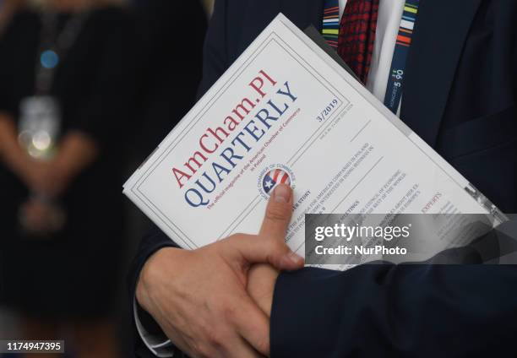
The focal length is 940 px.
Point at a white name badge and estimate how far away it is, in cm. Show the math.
Location: (39, 125)
Edges: (39, 96), (39, 157)
Apparent span = 157 - 96 = 61 px
Real span ~ 13.0 cm
Depth = focal length * real span / apparent span = 940 * 13.0 / 61 = 200.3 cm
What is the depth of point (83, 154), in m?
2.00
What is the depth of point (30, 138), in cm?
201.9
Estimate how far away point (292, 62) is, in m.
0.92
